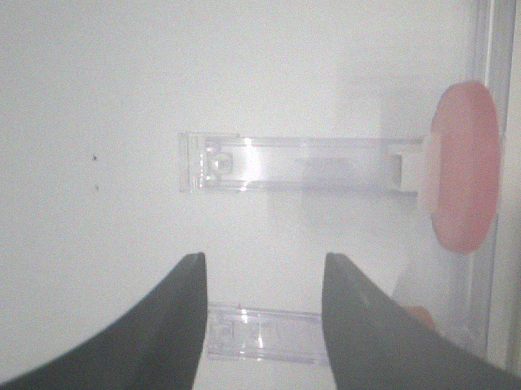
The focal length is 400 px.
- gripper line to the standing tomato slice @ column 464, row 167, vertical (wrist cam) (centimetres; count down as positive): -1.5
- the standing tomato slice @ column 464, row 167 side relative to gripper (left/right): right
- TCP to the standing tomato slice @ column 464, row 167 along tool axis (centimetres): 4.9
